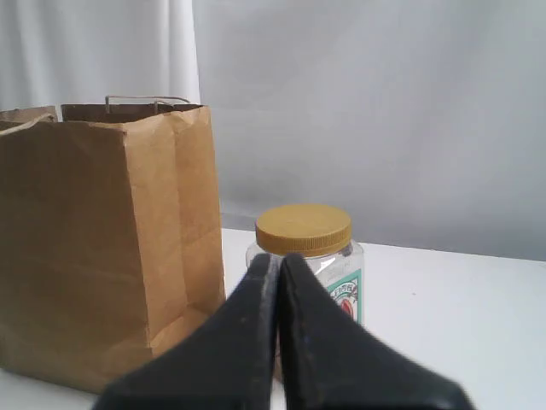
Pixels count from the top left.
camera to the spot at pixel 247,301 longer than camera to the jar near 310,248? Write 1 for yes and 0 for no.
0

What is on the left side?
A brown paper bag

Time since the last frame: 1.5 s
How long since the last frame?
1.5 s

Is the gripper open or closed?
It looks closed

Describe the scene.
A brown paper bag with handles stands on a white surface next to a clear jar with a tan lid. The background is a plain light grey wall, and a dark gripper reaches in from the bottom of the picture.

